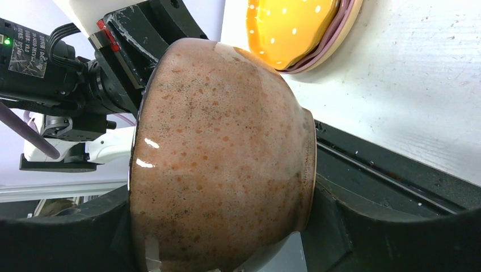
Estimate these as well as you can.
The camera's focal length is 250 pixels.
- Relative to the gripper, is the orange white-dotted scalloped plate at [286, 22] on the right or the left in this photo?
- right
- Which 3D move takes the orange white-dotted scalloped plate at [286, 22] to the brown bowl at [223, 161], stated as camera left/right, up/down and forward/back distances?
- 0.072 m left / 0.167 m down / 0.258 m back
